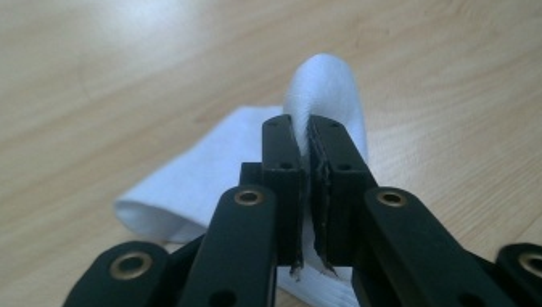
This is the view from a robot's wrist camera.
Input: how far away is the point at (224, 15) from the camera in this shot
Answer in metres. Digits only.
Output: 0.252
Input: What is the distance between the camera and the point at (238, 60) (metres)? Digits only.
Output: 0.232
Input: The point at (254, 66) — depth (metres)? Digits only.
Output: 0.230
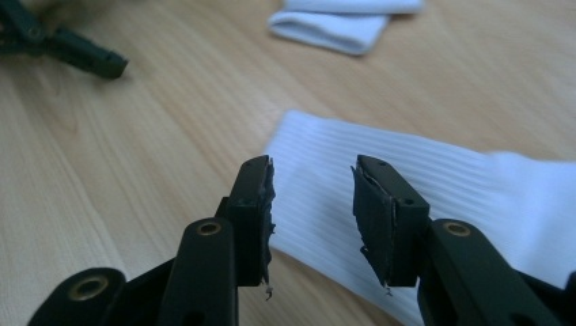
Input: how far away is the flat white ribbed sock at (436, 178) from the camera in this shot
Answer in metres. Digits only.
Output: 0.150
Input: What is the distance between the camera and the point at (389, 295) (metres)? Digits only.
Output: 0.127
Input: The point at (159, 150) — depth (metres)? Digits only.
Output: 0.179
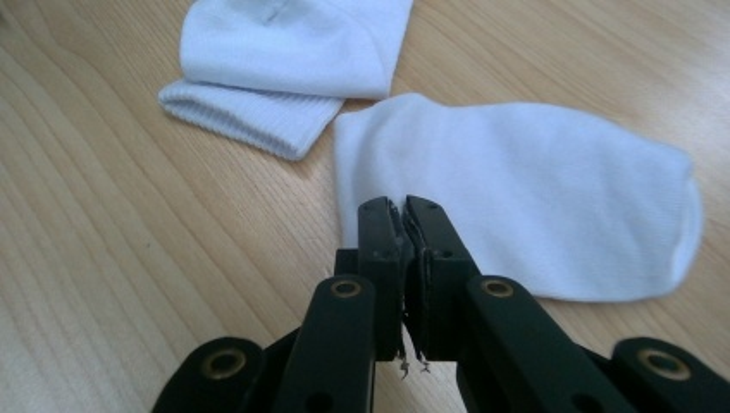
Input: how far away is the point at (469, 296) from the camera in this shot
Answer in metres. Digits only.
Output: 0.070
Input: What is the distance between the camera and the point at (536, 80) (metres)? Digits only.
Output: 0.180
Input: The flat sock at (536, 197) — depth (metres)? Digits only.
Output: 0.130
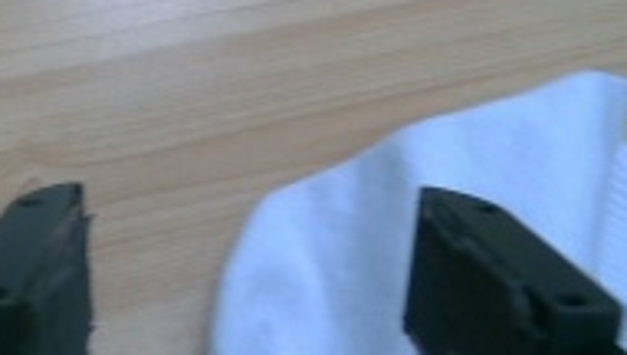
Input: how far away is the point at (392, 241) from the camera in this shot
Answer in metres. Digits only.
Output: 0.174
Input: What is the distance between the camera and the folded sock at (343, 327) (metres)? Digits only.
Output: 0.161
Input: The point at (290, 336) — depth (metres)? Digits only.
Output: 0.158
